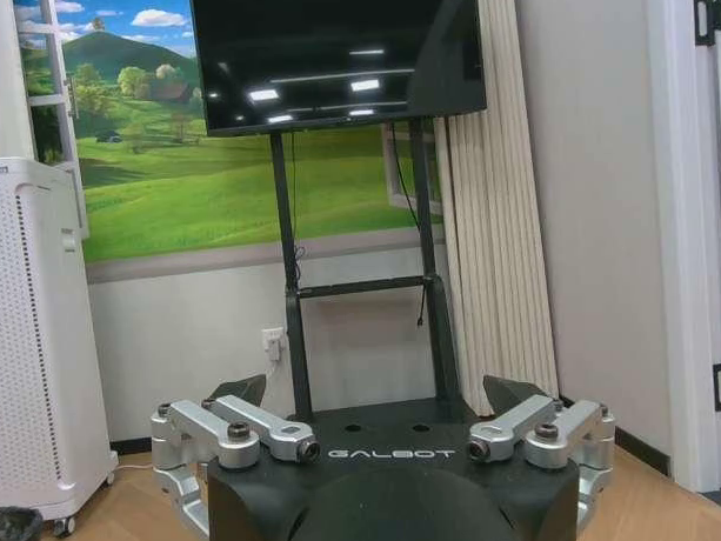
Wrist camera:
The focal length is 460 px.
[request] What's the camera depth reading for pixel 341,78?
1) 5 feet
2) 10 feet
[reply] 1
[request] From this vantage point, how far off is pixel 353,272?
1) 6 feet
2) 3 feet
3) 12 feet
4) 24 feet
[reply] 1
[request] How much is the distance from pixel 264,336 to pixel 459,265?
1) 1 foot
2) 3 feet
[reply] 2
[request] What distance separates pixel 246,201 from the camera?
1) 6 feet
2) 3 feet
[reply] 1
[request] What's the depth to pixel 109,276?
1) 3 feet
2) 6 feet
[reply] 2
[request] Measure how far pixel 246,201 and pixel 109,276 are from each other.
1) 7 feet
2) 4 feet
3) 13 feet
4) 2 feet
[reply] 4
